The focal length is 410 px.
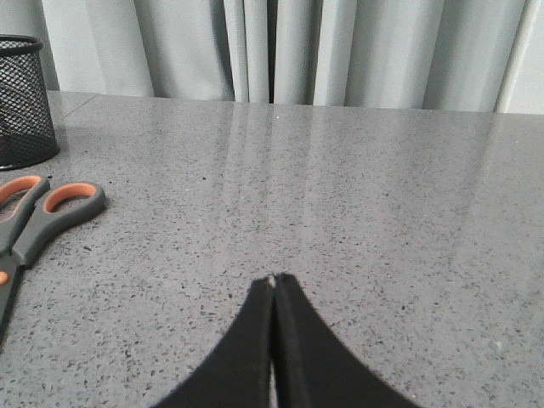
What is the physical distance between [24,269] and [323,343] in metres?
0.22

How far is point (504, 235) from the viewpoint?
29.9cm

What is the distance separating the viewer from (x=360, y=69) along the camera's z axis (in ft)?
1.98

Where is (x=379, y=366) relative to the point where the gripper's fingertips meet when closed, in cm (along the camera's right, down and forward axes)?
(4.7, 4.7, 7.5)

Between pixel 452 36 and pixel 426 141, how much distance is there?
19.7 cm

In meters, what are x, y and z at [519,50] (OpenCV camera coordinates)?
(0.333, -0.197, 0.572)

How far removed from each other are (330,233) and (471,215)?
118 mm

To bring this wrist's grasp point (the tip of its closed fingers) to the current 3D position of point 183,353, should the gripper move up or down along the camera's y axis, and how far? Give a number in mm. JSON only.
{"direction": "down", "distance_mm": 41}

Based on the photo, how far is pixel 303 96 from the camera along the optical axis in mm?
615

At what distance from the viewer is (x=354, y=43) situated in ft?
1.92

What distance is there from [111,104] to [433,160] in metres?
0.40

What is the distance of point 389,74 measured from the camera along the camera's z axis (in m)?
0.59

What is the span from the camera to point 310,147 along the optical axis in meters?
0.44

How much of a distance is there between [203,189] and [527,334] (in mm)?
239

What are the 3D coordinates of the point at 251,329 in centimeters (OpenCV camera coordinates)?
(-0.5, 2.7, 8.4)

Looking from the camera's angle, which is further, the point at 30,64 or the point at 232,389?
the point at 30,64

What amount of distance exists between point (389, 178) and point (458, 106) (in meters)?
0.31

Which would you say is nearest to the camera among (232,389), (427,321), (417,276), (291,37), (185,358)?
(232,389)

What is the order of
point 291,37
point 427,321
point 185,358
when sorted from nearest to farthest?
1. point 185,358
2. point 427,321
3. point 291,37

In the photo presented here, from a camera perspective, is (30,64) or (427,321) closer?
(427,321)

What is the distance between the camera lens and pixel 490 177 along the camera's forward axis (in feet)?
1.28

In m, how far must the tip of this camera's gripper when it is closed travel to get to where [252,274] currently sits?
0.13

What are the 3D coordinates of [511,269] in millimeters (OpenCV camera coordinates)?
(148, 47, 263)

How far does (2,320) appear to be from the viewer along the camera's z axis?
0.20 meters

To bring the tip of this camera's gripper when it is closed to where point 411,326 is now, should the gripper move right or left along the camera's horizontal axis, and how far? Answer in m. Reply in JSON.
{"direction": "right", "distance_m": 0.069}

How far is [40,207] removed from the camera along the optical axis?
0.927 feet
